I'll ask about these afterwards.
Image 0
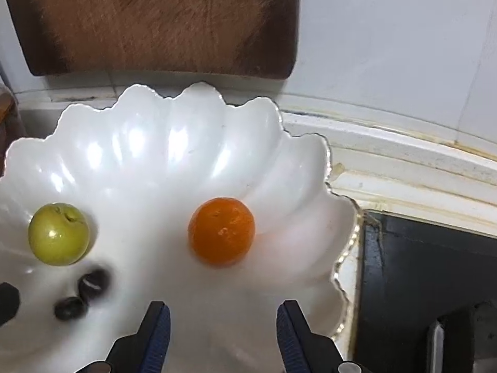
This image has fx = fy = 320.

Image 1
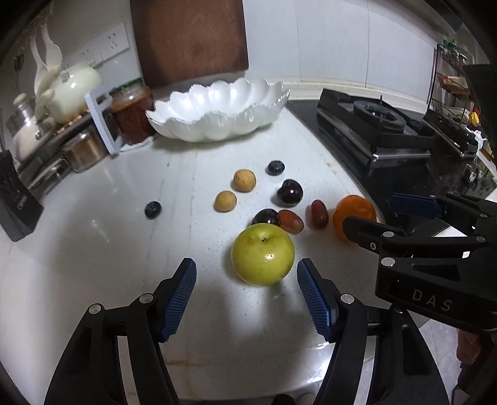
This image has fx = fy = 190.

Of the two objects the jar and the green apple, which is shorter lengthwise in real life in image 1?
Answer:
the green apple
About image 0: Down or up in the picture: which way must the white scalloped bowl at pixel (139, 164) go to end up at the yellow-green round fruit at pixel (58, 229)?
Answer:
down
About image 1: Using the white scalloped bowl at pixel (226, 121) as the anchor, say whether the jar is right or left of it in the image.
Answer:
left
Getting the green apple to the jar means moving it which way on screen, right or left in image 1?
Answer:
left
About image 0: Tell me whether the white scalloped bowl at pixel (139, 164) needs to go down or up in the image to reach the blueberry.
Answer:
down
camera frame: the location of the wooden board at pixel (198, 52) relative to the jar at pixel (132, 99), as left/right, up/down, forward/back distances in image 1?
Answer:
right: 4.6 inches, up: 5.9 inches, forward: 1.7 inches
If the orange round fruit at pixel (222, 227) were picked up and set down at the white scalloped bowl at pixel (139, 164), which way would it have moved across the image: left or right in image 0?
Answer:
left
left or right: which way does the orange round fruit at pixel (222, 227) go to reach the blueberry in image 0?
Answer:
left
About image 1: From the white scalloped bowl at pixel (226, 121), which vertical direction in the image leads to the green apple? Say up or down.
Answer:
down
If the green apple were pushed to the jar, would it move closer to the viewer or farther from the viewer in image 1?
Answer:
farther
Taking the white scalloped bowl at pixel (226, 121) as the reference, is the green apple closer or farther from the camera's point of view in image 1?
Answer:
closer
